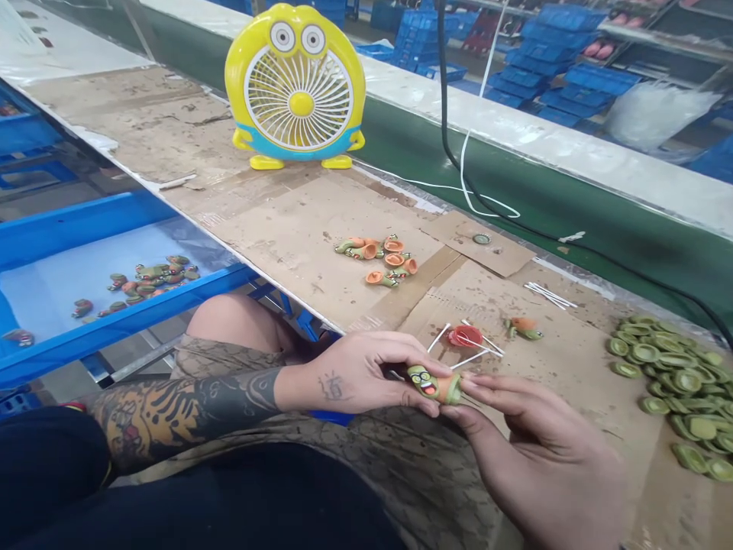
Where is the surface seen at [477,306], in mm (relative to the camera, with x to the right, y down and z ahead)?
(177, 68, 414)

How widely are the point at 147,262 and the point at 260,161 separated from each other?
1.481 feet

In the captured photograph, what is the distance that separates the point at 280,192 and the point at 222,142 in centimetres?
27.0

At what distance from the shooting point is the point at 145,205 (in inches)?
23.02

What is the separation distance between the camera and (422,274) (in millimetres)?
427

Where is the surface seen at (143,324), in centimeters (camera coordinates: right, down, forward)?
(-50.2, 14.9, 47.5)

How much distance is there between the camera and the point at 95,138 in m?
0.460

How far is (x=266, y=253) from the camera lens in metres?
0.387

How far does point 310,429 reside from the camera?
0.357 metres

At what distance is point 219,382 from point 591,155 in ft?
3.988

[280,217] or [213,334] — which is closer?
[213,334]

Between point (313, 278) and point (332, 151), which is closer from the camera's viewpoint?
point (313, 278)

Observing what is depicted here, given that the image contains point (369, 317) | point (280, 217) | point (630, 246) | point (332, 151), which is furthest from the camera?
point (630, 246)

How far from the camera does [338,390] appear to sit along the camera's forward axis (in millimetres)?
193

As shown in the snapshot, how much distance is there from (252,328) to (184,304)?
232 millimetres

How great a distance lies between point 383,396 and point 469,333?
0.204 metres

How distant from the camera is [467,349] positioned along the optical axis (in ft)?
1.193

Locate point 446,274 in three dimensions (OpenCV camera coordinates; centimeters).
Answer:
(13.5, -0.1, 43.6)

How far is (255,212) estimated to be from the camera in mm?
430

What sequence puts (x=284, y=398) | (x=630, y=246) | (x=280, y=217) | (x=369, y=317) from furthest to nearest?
1. (x=630, y=246)
2. (x=280, y=217)
3. (x=369, y=317)
4. (x=284, y=398)

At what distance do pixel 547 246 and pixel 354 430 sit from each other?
586 millimetres

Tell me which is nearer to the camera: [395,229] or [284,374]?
[284,374]

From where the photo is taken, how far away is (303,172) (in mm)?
521
